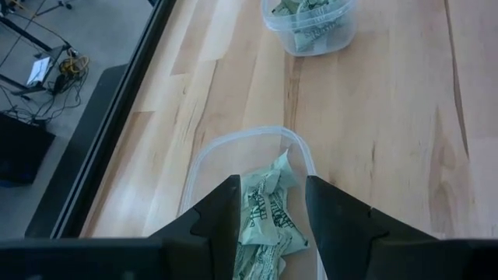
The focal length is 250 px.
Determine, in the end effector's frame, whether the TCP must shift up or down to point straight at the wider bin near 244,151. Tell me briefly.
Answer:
Move down.
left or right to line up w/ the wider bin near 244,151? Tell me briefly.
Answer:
The answer is left.
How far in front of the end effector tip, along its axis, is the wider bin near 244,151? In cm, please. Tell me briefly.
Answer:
I'd say 12.5 centimetres.
